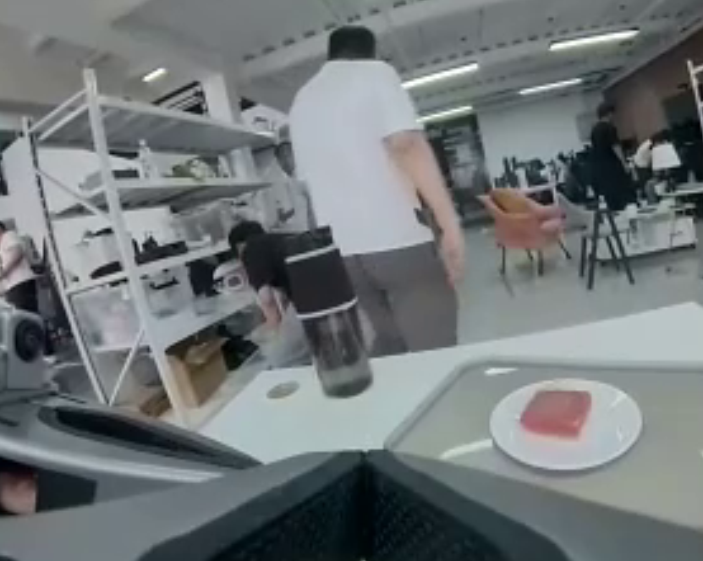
Input: Check: point x=417, y=163 nearer than 70 centimeters to camera? Reply YES or NO.
Output: NO
Input: Is point x=173, y=321 set back farther from the camera than point x=513, y=102? Reply YES or NO.
Output: NO
Input: Which is further into the scene, point x=610, y=13 or point x=168, y=128?
Output: point x=610, y=13
Input: Point x=678, y=13 vs point x=110, y=49: how much deeper into the scene is the first?
Output: 110 centimeters
